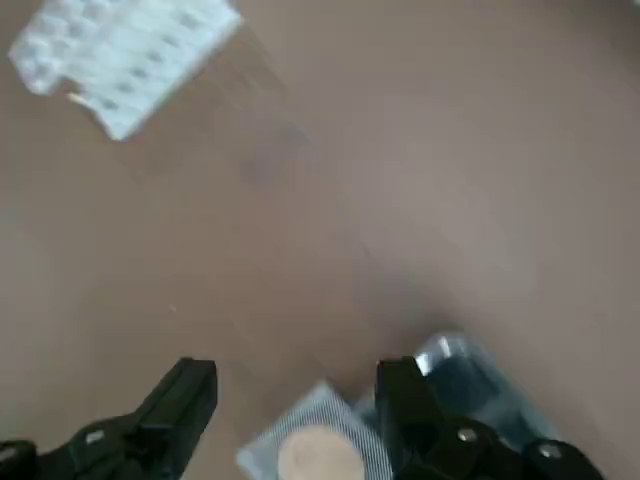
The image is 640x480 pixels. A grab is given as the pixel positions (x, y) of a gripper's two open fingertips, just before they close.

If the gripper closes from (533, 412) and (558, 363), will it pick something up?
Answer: No

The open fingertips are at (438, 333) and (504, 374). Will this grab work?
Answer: No

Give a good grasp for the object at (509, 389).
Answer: [[478, 384], [502, 349]]

